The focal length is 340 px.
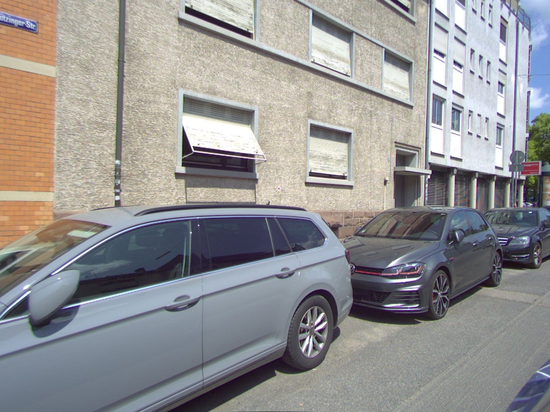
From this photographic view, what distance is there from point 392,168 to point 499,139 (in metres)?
10.7

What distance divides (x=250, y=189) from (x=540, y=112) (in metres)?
53.5

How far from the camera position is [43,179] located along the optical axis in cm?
546

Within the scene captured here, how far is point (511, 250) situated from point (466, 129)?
30.5ft

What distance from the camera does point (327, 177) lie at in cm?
961

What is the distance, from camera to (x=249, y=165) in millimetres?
8159

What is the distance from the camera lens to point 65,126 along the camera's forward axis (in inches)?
221

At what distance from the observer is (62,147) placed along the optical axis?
18.3 feet

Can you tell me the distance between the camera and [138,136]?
6.37 m

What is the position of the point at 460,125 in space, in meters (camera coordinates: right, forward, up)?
(8.44, 15.57, 3.56)

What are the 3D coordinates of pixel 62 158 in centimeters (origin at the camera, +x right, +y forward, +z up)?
(-351, 560, 76)

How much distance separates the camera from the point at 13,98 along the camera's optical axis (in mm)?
5165

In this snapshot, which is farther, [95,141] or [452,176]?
[452,176]

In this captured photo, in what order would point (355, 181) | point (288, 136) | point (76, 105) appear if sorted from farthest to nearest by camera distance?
point (355, 181) → point (288, 136) → point (76, 105)

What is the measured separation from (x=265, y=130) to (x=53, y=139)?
4.40 m

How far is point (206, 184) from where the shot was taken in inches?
288

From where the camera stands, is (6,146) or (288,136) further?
(288,136)

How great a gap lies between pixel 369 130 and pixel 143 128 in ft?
23.4

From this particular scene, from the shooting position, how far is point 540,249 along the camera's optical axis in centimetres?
806

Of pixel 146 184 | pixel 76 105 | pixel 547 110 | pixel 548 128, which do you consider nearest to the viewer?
pixel 76 105

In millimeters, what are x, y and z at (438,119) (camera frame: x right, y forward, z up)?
(6724, 14085, 3451)

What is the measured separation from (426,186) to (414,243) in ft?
31.5

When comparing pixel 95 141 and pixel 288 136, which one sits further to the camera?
pixel 288 136
